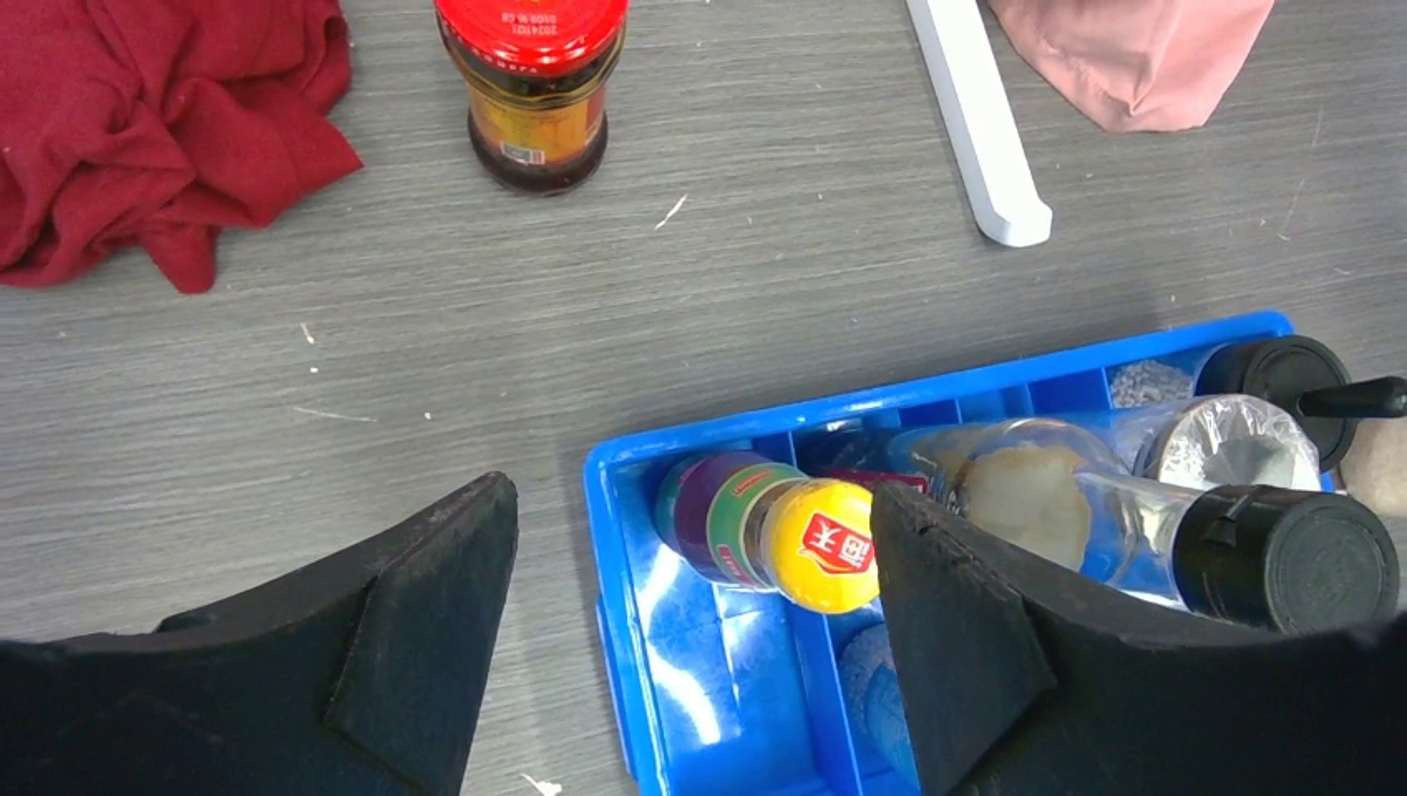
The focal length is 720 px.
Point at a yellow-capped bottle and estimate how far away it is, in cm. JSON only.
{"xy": [764, 526], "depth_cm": 18.6}
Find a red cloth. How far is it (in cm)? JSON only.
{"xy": [168, 95], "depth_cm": 28.8}
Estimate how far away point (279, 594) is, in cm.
8.3
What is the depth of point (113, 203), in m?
0.271
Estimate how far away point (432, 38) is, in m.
0.357
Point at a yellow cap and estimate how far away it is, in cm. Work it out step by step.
Location: (818, 546)
Edge pixels: (813, 479), (823, 612)
Span in pixels = sqrt((823 - 813)**2 + (612 - 479)**2) = 133 px
Physical span ~ 3.2 cm
Depth = focal length * physical span / span in pixels = 720 * 3.2 / 133 = 17.3 cm
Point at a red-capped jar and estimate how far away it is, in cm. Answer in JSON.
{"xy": [535, 48], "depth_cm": 23.2}
